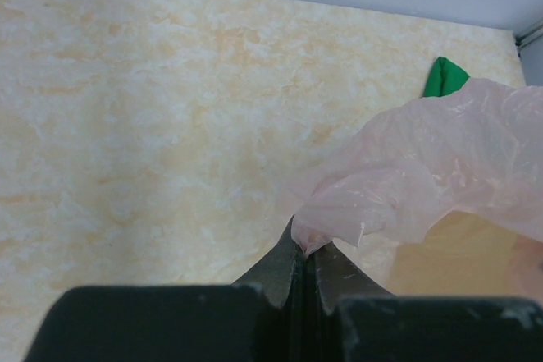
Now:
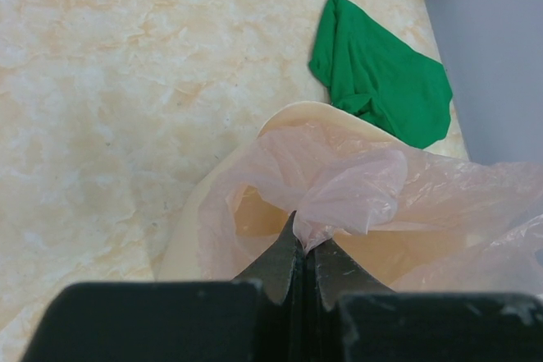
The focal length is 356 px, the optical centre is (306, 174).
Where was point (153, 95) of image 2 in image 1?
[296, 133]
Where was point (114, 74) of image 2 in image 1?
[270, 114]
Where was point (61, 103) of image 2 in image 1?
[234, 134]
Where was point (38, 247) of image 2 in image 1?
[209, 241]
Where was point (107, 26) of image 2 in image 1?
[269, 78]
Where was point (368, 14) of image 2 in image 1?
[469, 74]
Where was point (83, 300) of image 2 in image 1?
on the gripper
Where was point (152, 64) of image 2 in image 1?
[297, 108]
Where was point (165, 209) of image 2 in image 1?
hidden
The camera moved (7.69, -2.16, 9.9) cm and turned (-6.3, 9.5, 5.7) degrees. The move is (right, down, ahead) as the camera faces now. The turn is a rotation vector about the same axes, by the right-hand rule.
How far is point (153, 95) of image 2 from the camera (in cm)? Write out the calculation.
In image 1: (296, 133)
Lens distortion: small
Corrected for the turn = (296, 133) rotated by (6.3, -9.5, -5.7) degrees = (229, 96)
Shift in x = 229 − 153 = 76 px
Pixels from centre = 229 − 306 = -77 px
Depth = (focal length × move right − pixels from centre × move ahead) / shift = (356 × 7.69 − (-77) × 9.9) / 76 = (2737.64 − (-762.3)) / 76 = 3499.94 / 76 = 46.1 cm
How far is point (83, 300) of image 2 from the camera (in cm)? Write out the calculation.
In image 1: it moves with the camera, so can't triangulate
Estimated depth ≈ 3.4 cm
